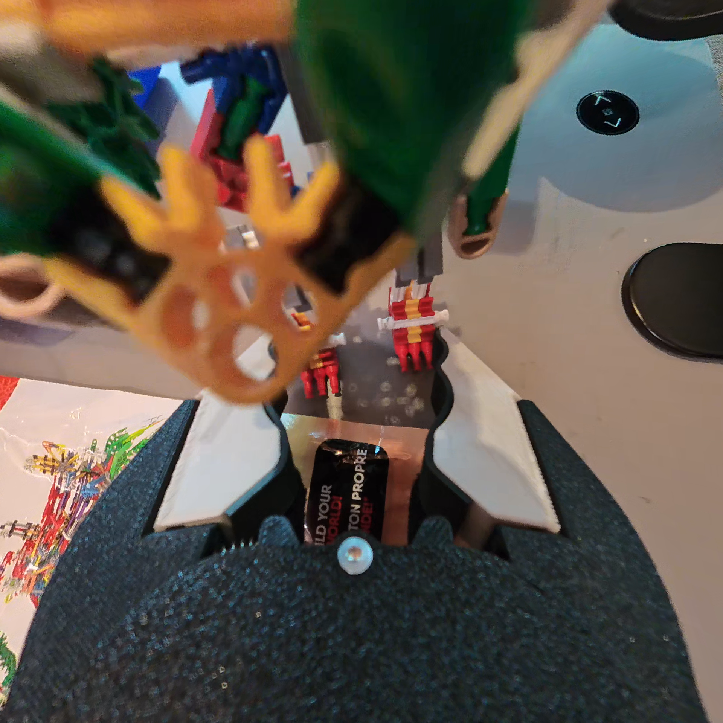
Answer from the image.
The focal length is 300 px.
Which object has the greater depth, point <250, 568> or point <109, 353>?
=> Point <109, 353> sits farther back.
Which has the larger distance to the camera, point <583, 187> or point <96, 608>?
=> It would be point <583, 187>.
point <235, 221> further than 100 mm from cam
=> Yes.
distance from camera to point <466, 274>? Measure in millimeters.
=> Roughly 163 mm from the viewpoint.
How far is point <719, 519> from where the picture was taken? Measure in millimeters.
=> Its depth is about 126 mm.
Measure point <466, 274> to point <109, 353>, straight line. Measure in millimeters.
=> I get 199 mm.
